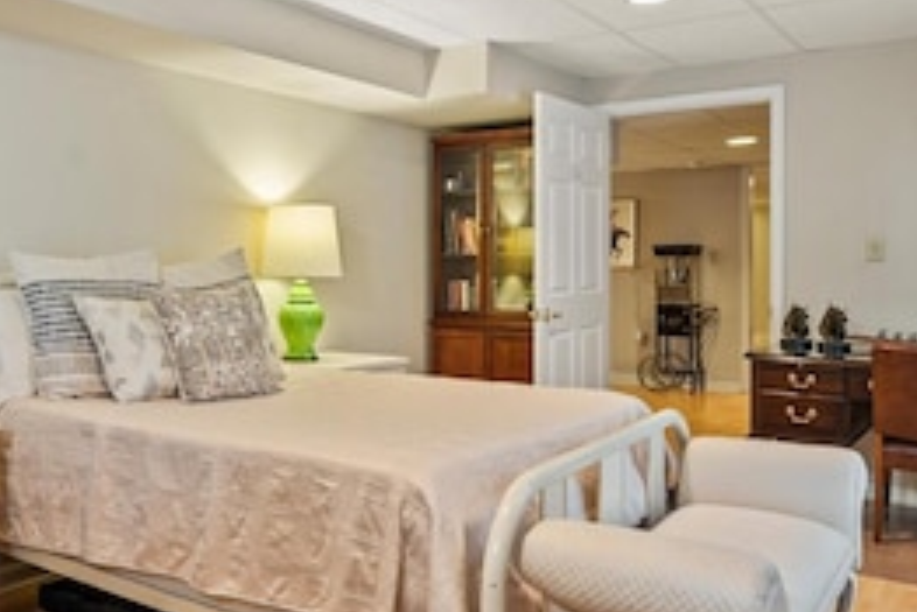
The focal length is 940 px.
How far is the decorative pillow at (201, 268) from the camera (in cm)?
376.0
